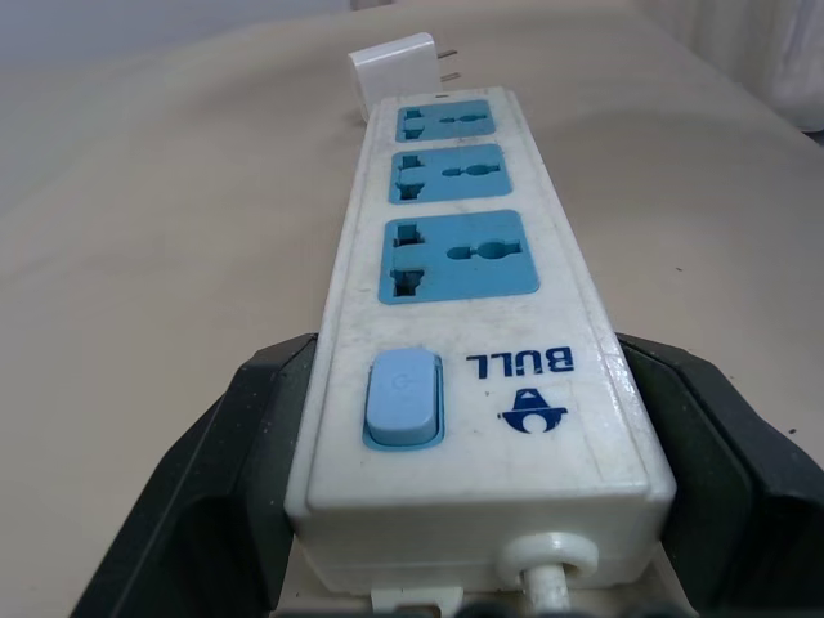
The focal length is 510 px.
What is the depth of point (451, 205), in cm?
12.6
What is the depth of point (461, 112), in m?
0.172
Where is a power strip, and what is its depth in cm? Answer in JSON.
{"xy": [479, 451], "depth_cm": 7.3}
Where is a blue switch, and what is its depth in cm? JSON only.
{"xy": [404, 398], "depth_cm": 7.7}
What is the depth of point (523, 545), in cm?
7.2
